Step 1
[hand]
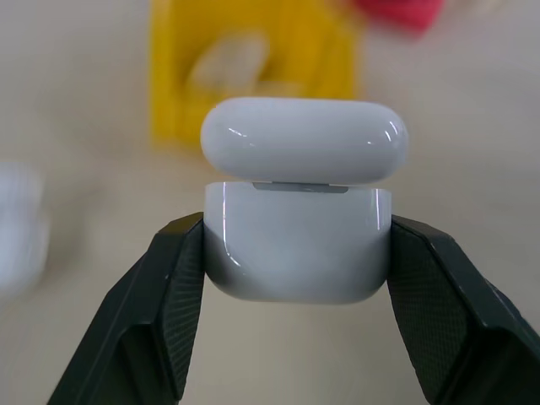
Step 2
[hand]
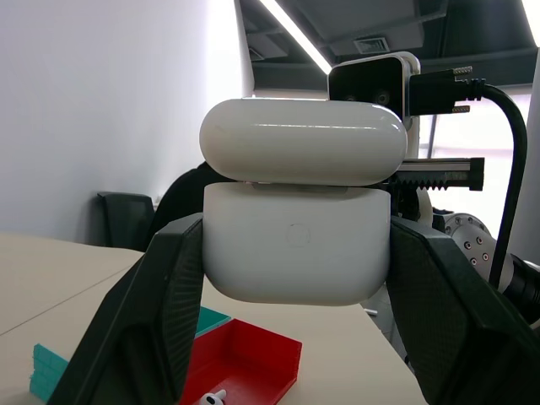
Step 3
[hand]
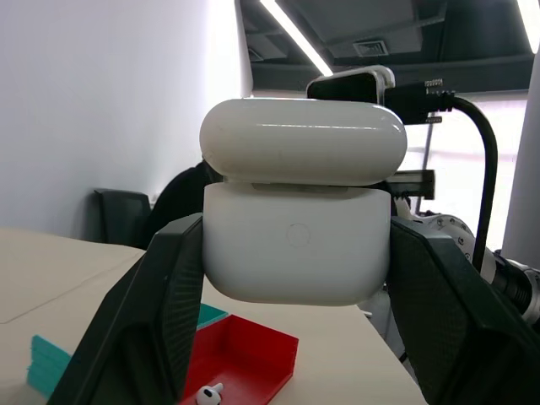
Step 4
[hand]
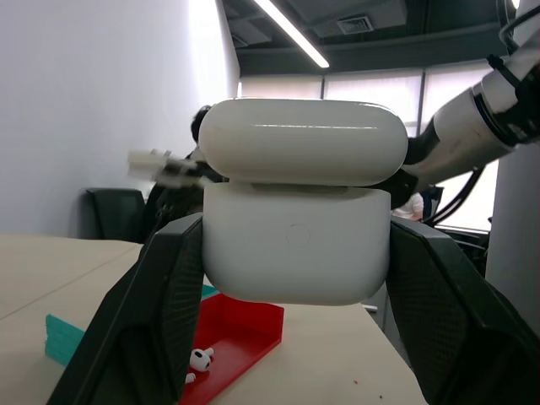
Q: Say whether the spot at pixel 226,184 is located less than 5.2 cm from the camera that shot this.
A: no
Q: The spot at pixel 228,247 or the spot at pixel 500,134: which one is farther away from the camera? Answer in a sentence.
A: Depth comparison of the spot at pixel 228,247 and the spot at pixel 500,134: the farther is the spot at pixel 500,134.
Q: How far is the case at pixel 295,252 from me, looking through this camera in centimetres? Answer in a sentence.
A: From where the picture was taken, the case at pixel 295,252 is about 8.4 cm away.
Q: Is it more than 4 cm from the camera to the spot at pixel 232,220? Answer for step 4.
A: yes
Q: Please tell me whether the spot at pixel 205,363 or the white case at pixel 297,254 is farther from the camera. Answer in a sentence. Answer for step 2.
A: Checking the spot at pixel 205,363 against the white case at pixel 297,254, the farther from the camera turns out to be the spot at pixel 205,363.
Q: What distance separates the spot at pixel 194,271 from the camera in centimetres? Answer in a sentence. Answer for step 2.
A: The range from the camera to the spot at pixel 194,271 is 8.3 cm.
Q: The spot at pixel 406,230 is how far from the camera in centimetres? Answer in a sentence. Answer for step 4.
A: The spot at pixel 406,230 is at a depth of 8.3 cm.
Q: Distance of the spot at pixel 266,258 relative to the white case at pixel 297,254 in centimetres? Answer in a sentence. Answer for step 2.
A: The direct distance between the white case at pixel 297,254 and the spot at pixel 266,258 works out to 0.8 cm.
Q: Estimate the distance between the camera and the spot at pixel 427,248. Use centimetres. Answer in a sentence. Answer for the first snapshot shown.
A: Along the camera's viewing axis, the spot at pixel 427,248 is 7.2 cm out.
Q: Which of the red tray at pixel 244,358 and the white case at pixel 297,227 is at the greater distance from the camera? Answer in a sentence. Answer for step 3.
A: As for the red tray at pixel 244,358 and the white case at pixel 297,227, the farther away is the red tray.
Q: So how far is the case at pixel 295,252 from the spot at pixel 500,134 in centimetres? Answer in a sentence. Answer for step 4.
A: The 3D distance between the case at pixel 295,252 and the spot at pixel 500,134 comes to 28.4 cm.
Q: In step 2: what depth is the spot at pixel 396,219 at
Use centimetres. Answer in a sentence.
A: The distance from the camera to the spot at pixel 396,219 is 9.4 cm.
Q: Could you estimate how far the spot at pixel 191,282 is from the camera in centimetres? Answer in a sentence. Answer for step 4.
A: The camera sees the spot at pixel 191,282 at a depth of 8.1 cm.
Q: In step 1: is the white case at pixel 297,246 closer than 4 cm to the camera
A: no
